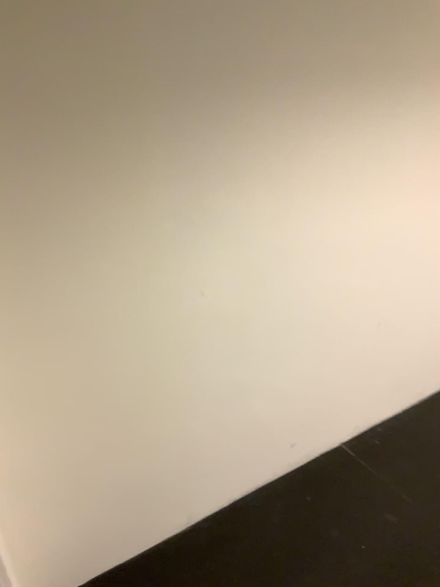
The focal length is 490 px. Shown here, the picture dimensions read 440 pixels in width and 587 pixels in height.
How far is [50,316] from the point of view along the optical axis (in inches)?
49.5

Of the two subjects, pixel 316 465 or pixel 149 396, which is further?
pixel 316 465

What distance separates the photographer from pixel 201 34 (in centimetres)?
121

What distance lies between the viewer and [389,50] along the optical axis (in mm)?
1576

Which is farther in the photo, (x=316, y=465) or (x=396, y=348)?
(x=396, y=348)

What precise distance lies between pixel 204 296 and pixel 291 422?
2.61 feet

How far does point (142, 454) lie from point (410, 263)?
4.37 feet

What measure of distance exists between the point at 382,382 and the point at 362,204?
3.06 feet

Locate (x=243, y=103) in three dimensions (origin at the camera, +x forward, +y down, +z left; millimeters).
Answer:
(1347, -507, -66)

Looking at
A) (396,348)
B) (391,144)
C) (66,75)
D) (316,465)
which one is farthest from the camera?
(396,348)

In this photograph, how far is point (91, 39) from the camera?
1073 millimetres

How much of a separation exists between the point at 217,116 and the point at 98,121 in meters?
0.34

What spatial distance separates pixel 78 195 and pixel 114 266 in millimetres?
219

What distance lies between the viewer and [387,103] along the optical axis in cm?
165

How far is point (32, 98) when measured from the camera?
41.5 inches

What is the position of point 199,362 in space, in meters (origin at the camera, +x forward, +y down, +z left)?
(1.60, 0.25, 0.06)

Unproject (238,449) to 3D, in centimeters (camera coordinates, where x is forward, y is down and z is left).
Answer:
(188, 62, -7)

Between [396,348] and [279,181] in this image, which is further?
[396,348]

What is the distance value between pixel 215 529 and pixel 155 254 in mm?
1097

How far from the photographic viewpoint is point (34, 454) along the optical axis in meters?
1.37

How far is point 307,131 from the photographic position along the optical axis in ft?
4.95

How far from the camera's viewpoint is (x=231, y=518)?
185 cm

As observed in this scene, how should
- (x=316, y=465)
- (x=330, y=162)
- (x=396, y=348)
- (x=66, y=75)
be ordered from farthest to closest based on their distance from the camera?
(x=396, y=348) > (x=316, y=465) > (x=330, y=162) > (x=66, y=75)
